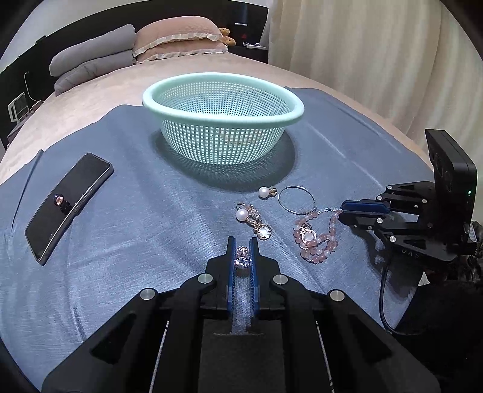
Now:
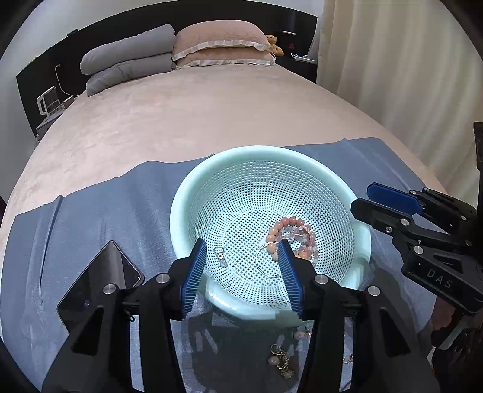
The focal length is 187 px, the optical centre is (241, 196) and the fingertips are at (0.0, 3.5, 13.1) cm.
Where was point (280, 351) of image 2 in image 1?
[247, 204]
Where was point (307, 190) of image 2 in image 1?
[255, 99]
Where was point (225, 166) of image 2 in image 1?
[185, 83]
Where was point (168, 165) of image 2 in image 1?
[138, 107]
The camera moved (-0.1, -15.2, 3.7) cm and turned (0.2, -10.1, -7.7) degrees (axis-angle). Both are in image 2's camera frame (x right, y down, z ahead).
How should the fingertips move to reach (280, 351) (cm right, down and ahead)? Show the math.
Same point in image 1: (247, 204)
Lens distortion: too large to triangulate
Estimated depth ≈ 14.7 cm
Right of the camera ≈ 4.3 cm
Down from the camera ≈ 16.8 cm
From the fingertips = (right, down, depth) - fingertips = (4.3, 16.8, 14.7) - (0.0, 3.5, 13.1) = (4.3, 13.3, 1.6) cm
If I closed now, would that point be between the fingertips? no
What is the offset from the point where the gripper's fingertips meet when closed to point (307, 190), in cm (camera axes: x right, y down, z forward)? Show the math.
Same point in image 1: (255, 99)
Lens distortion: too large to triangulate
Estimated depth ≈ 24.9 cm
Right of the camera ≈ 9.2 cm
Down from the camera ≈ -0.9 cm
From the fingertips = (right, down, depth) - fingertips = (9.2, -0.9, 24.9) - (0.0, 3.5, 13.1) = (9.2, -4.4, 11.8) cm
If I closed now, would that point be between the fingertips? no
